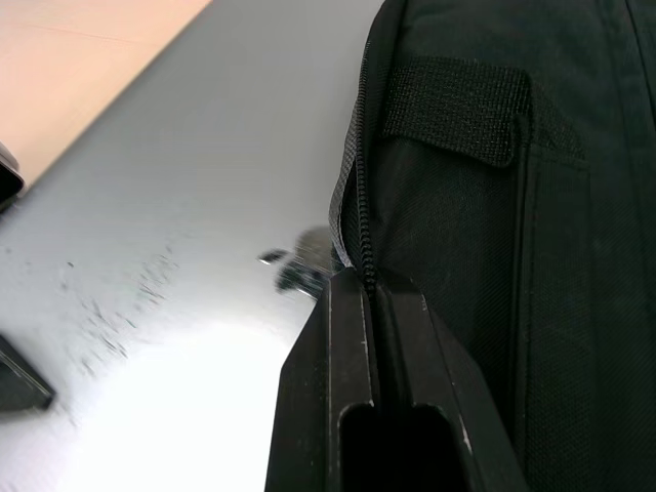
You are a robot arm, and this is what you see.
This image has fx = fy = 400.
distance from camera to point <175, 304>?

14.6 centimeters.

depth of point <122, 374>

13.8 centimeters.

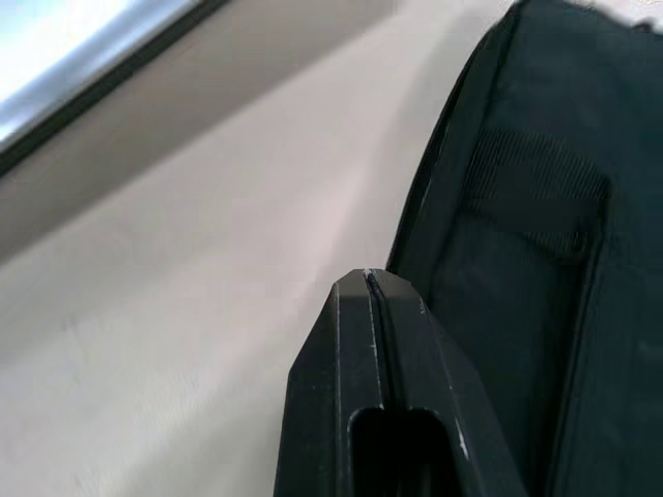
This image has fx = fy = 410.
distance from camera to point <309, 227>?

12.8 centimeters.

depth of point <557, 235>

12.5 centimeters.

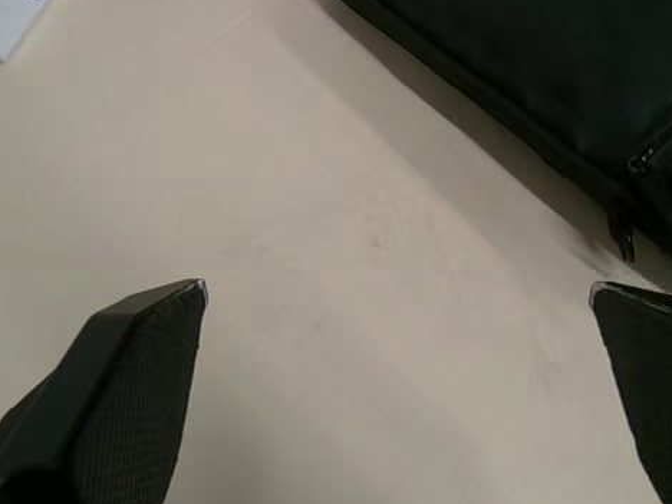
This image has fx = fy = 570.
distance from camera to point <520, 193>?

23.7 centimeters.

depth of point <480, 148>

25.1 centimeters.

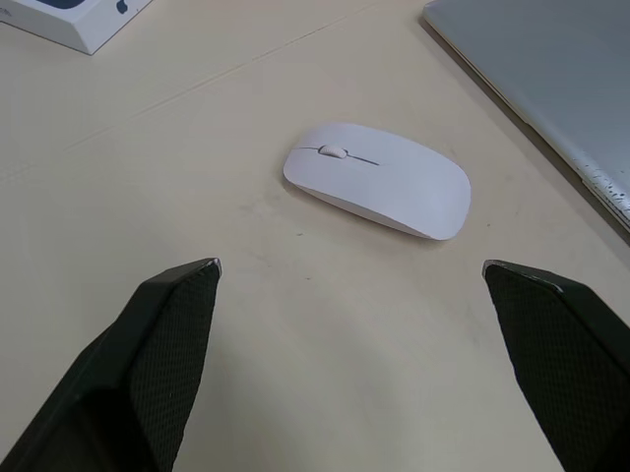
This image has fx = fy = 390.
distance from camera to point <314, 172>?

22.7 centimeters.

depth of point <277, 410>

16.1 centimeters.

